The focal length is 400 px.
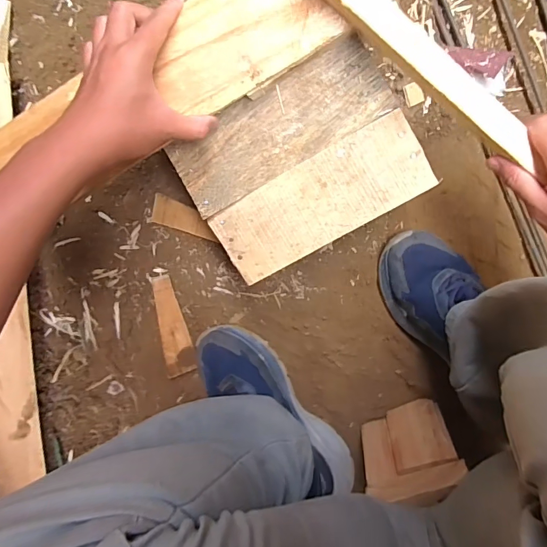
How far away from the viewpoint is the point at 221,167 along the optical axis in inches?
16.49

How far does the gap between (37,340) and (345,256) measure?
1.660ft

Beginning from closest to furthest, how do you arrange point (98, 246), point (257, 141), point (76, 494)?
point (76, 494)
point (257, 141)
point (98, 246)

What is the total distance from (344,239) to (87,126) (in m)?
0.320

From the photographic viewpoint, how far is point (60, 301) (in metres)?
0.669

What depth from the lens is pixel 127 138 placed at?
32.2cm

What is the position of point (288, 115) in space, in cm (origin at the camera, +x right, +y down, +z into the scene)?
(1.6, -16.3, 39.2)

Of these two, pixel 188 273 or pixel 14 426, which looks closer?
pixel 188 273

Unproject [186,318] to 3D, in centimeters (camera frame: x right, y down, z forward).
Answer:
(-12.6, 6.1, 63.6)

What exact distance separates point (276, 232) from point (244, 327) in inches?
9.28

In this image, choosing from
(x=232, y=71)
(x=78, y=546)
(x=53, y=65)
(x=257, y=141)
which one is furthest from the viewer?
(x=53, y=65)

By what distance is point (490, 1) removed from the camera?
0.460m

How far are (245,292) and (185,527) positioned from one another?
34.2 cm

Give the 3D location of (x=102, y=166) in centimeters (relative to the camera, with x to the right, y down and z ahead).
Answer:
(-13.0, -8.5, 31.7)

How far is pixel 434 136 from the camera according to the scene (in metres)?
0.482

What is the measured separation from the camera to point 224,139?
409 mm

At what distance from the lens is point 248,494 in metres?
0.388

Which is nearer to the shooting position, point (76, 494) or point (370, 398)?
point (76, 494)

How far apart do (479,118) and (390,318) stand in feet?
0.941

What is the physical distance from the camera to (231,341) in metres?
0.616

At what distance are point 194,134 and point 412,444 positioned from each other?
43.2 centimetres

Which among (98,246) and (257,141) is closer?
(257,141)

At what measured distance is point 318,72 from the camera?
1.229 ft
